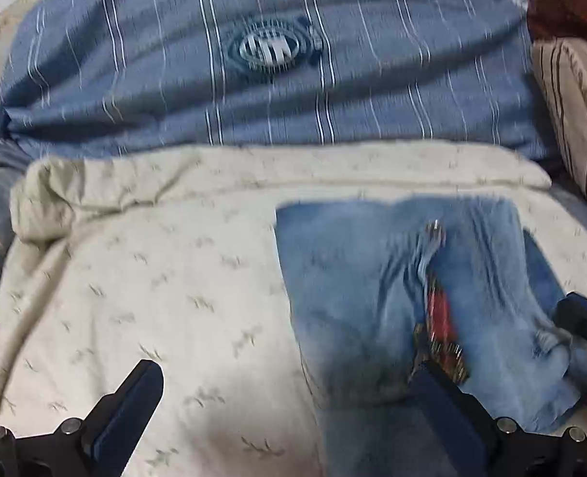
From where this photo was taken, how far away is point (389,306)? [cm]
Around 16.1 centimeters
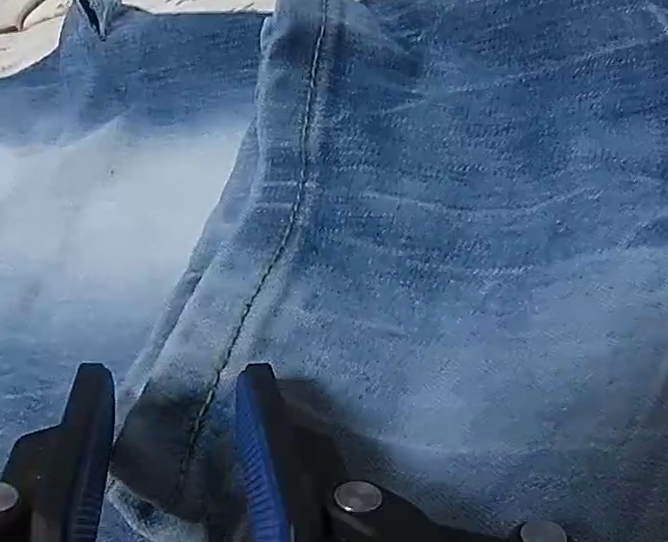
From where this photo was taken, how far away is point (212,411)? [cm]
Around 12.8 centimeters
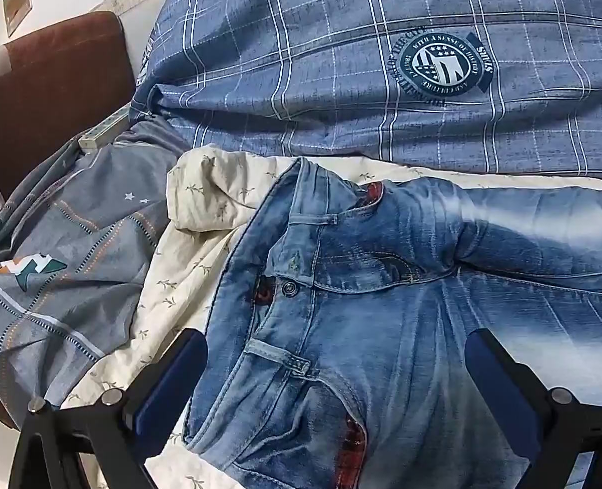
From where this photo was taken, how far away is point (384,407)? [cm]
Around 17.4 centimeters
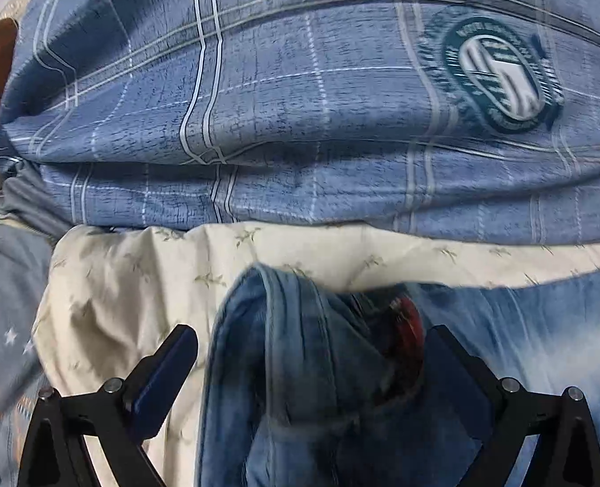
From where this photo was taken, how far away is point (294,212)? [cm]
Around 21.7 centimeters
